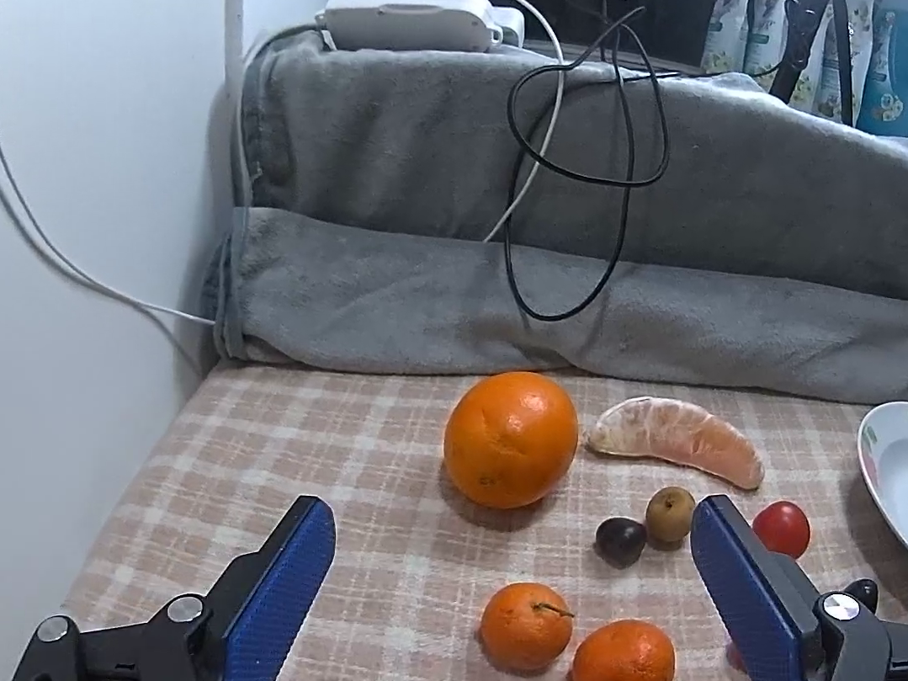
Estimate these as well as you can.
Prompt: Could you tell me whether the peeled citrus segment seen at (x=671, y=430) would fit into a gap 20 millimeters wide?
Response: nope

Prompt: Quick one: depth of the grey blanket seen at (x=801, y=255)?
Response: 357 millimeters

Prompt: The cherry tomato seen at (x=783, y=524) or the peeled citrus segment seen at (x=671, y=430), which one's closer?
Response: the cherry tomato

